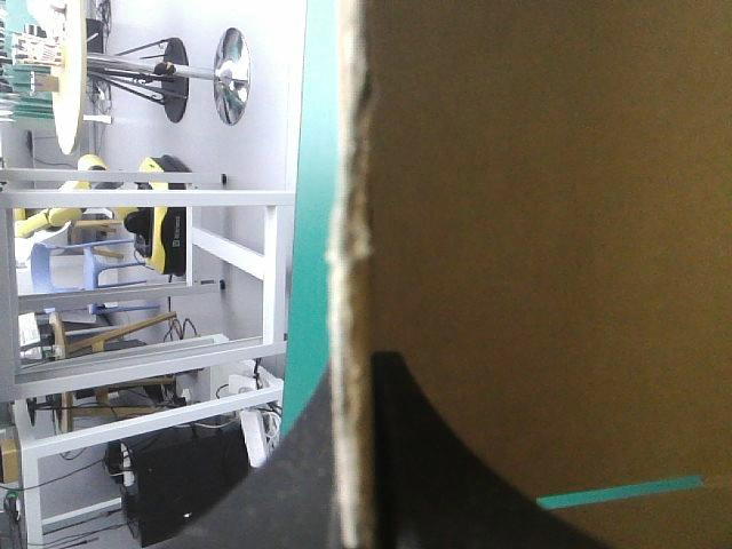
The spot at (458, 478) — depth?
=> 0.07 m
camera to the spot at (187, 243) distance pls
=> 3.20 m
I'm wondering how far the spot at (18, 464) is from the spot at (77, 466).
=> 1.23 m
Camera-to-spot at (18, 464) range?
=> 1.81 m
Which lies at the greater depth: the spot at (111, 271) or the spot at (77, 466)?
=> The spot at (111, 271)
Measure how far the spot at (458, 478) and the spot at (191, 240) are from each other.
=> 3.15 m
Camera distance of the spot at (191, 240)?
=> 3.08 m
